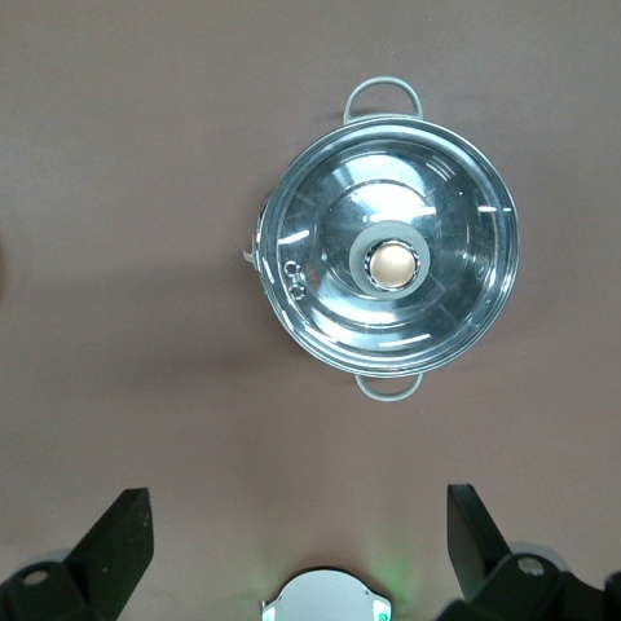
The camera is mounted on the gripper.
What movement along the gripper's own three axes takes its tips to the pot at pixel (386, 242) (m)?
For the tool tip to get to the pot, move it 0.056 m to the right, 0.088 m up and 0.257 m forward.
